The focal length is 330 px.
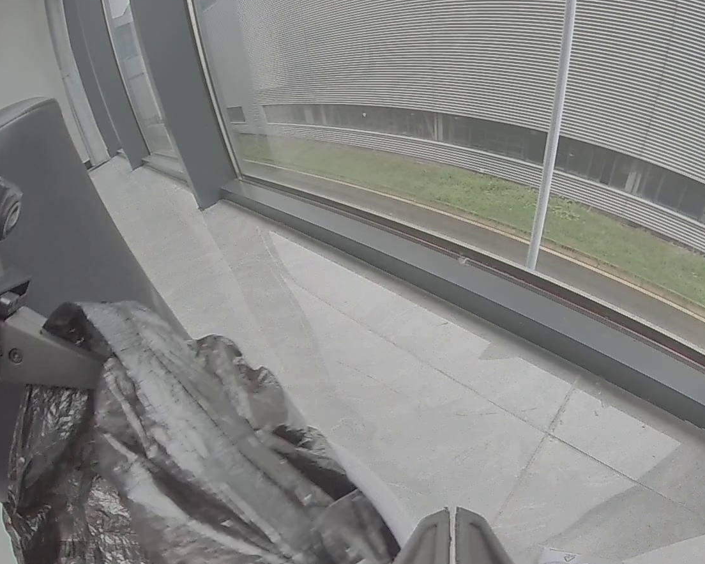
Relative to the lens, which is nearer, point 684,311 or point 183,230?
point 684,311

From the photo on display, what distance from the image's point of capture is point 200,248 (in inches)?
35.07

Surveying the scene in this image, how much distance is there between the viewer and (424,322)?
1.685ft

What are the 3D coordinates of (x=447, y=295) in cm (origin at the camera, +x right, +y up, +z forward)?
(15.5, -2.0, 52.7)

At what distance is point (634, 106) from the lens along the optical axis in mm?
253

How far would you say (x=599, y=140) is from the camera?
0.995 feet

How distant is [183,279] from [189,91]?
1.899ft

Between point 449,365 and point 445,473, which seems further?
point 449,365

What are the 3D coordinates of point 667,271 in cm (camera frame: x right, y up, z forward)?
(38.6, 3.1, 29.5)

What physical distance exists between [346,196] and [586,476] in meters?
0.689

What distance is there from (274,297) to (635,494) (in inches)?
25.99

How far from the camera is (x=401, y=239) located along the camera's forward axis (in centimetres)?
62.6

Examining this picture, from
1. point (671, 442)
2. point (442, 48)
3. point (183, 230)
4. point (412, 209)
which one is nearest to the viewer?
point (671, 442)

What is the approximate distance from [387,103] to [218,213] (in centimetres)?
69.0

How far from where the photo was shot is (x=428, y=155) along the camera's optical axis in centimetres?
52.2

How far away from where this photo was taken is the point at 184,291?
2.476 feet

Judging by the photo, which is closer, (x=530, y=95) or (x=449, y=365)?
(x=530, y=95)

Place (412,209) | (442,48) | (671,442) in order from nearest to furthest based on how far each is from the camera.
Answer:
(671,442), (442,48), (412,209)

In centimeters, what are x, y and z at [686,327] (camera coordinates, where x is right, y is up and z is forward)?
(44.3, -4.4, 29.6)

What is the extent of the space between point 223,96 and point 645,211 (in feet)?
3.548

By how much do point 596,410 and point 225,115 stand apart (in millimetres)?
1177

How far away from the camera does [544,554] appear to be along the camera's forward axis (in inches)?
8.68

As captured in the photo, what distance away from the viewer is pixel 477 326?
0.483 metres
